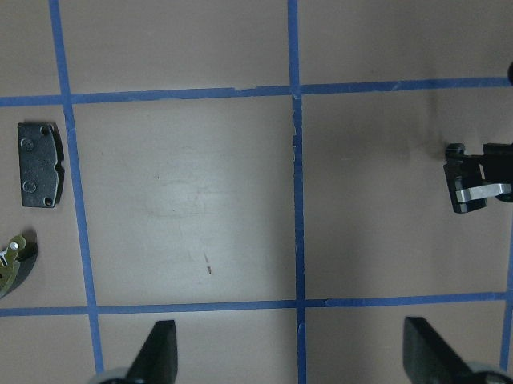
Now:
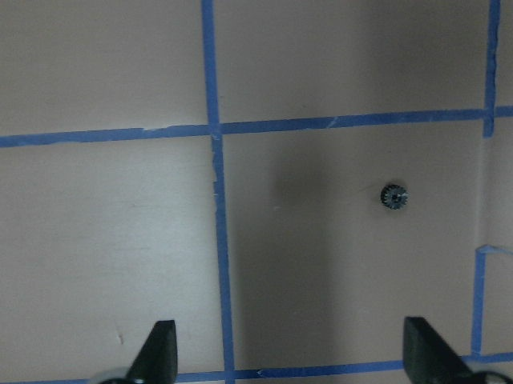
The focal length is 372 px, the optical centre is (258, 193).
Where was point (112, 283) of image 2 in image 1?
[202, 222]
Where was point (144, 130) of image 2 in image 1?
[235, 89]
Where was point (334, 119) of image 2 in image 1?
[398, 83]
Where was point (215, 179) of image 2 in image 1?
[294, 133]
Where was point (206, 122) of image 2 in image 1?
[288, 84]
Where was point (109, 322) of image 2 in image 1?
[197, 256]
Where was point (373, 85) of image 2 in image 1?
[432, 53]
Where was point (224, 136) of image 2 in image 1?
[303, 96]
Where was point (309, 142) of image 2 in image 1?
[376, 101]
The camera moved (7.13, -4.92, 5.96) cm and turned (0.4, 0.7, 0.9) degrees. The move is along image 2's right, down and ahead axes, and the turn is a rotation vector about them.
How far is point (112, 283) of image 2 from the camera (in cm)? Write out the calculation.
Same point in image 1: (202, 222)
Lens distortion: small
Corrected for the turn = (202, 222) rotated by (-0.4, -0.7, -0.9) degrees = (198, 226)
Shift in x = 198 − 112 = 86 px
Pixels from centre = 198 − 258 = -60 px
Depth = (focal length × move right − pixels from centre × move ahead) ÷ shift = (372 × 7.13 − (-60) × 5.96) ÷ 86 = (2652.36 − (-357.6)) ÷ 86 = 3009.96 ÷ 86 = 35.0 cm
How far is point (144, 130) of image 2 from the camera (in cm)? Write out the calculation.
Same point in image 1: (235, 89)
Lens distortion: small
Corrected for the turn = (235, 89) rotated by (-0.4, -0.7, -0.9) degrees = (229, 92)
Shift in x = 229 − 144 = 85 px
Pixels from centre = 229 − 258 = -29 px
Depth = (focal length × move right − pixels from centre × move ahead) ÷ shift = (372 × 7.13 − (-29) × 5.96) ÷ 85 = (2652.36 − (-172.84)) ÷ 85 = 2825.2 ÷ 85 = 33.2 cm
